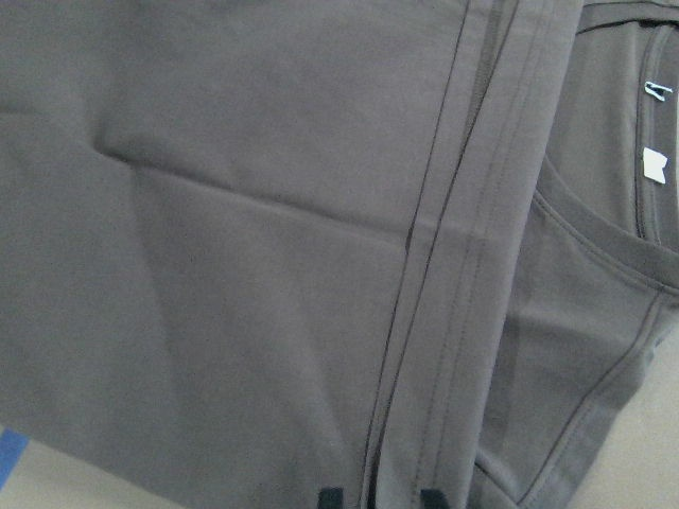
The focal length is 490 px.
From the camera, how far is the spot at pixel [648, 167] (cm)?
26.0
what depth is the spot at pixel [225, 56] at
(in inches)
10.1
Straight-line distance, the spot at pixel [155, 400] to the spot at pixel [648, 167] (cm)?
26.6
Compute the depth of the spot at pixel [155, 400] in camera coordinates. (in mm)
187
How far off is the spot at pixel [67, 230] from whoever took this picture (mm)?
209
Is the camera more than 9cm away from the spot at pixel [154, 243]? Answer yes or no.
yes
